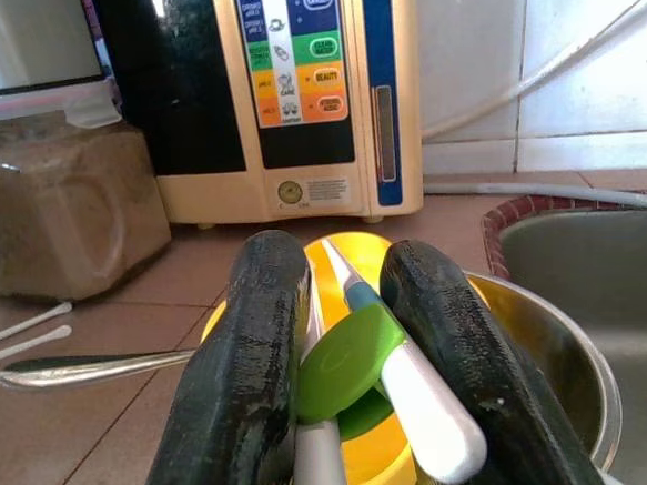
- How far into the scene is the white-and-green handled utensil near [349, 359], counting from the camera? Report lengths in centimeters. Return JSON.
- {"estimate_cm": 7.1}
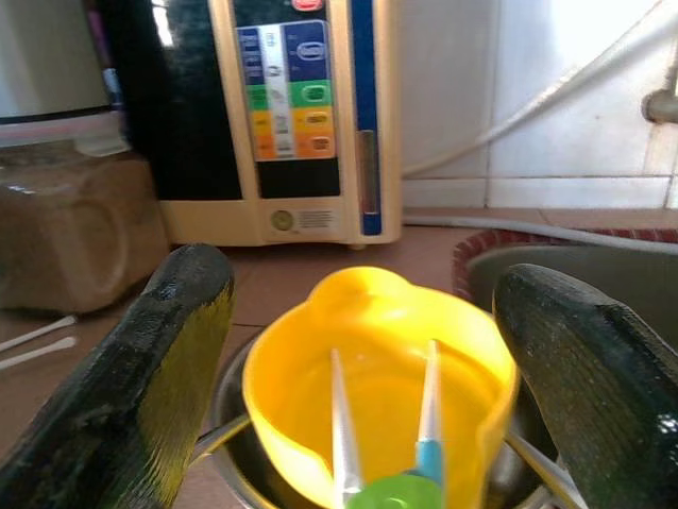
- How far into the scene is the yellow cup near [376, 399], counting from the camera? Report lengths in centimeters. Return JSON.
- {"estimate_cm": 21.2}
